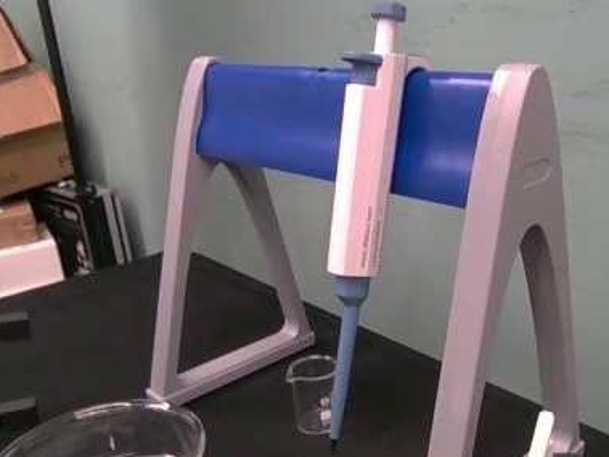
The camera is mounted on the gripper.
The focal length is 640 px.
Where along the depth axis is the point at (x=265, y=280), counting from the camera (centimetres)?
135.3 cm

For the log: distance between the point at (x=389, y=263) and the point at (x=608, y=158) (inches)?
16.4 in

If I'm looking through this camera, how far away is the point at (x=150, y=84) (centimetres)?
150.7 cm

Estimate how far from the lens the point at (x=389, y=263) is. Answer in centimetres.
101.0 cm

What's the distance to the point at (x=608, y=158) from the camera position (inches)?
26.3 in

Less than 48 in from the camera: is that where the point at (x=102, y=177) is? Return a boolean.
false

